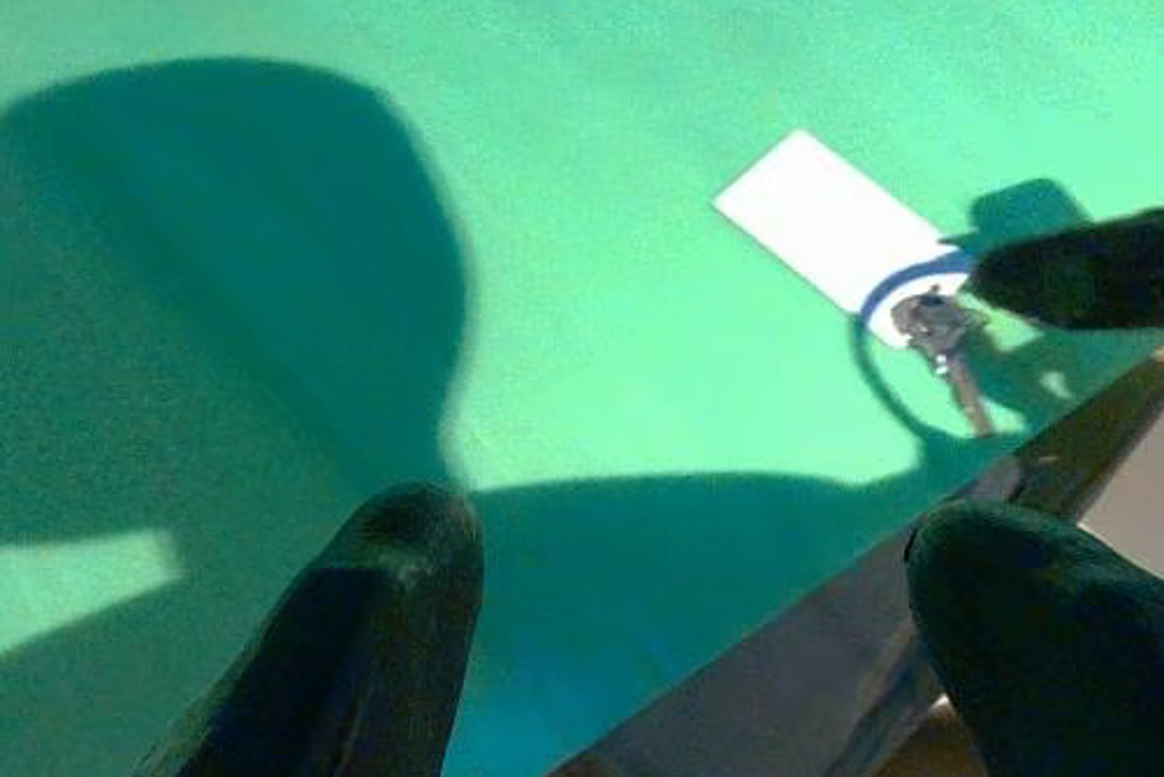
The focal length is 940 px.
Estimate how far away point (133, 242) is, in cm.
26.2
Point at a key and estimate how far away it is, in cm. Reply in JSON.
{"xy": [933, 318], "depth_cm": 31.0}
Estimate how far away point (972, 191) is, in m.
0.34
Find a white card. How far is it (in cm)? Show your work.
Position in the image: (845, 235)
Edge pixels: (755, 163), (918, 291)
Apparent size = sqrt((918 - 755)^2 + (291 - 163)^2) = 207 px
Physical size: about 7.0 cm
Depth = focal length * physical size / apparent size = 940 * 7.0 / 207 = 31.8 cm
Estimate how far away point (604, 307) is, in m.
0.28
